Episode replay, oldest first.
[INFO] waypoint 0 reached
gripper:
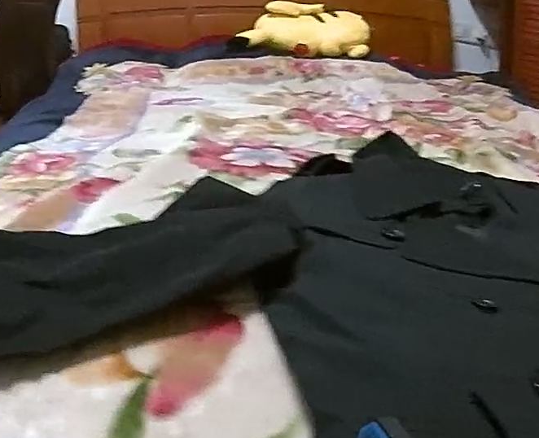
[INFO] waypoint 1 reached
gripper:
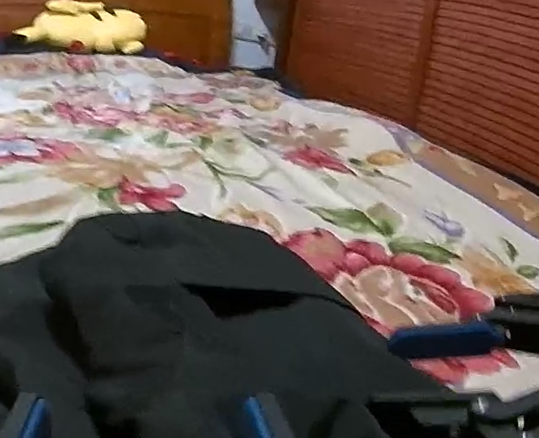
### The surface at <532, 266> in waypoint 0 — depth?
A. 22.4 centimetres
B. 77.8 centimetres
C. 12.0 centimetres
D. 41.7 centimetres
D

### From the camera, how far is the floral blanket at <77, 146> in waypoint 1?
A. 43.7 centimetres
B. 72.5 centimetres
B

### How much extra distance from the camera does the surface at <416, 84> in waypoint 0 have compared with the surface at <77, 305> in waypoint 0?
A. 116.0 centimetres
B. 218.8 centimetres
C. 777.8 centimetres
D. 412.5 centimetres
A

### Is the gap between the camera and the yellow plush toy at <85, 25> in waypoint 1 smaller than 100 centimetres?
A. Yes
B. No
B

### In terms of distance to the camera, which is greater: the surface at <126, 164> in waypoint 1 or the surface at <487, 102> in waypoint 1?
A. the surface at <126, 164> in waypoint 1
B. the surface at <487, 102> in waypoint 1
B

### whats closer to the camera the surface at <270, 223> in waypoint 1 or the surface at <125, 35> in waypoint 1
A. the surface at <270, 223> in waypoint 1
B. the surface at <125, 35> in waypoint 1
A

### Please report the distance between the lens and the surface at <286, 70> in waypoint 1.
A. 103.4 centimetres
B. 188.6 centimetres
B

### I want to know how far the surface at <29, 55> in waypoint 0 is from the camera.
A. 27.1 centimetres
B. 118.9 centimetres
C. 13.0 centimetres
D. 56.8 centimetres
B

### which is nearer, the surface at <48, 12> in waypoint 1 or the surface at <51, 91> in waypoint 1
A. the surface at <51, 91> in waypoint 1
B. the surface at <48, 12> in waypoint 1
A

